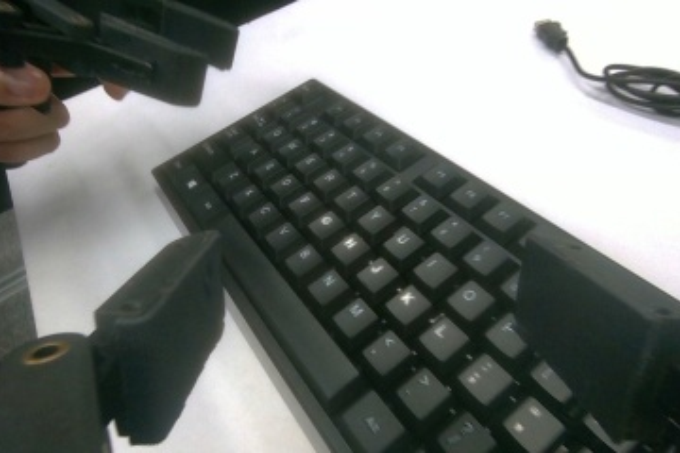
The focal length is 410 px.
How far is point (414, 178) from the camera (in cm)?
20.7
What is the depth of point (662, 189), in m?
0.202
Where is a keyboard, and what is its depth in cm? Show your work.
Pixel: (374, 240)
Endpoints: (288, 383), (544, 219)
Span in pixels = √((544 − 288)² + (383 − 219)²) = 304 px
True span ≈ 12.6 cm
Depth = focal length × true span ÷ span in pixels = 410 × 12.6 ÷ 304 = 17.0 cm
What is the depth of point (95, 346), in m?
0.064
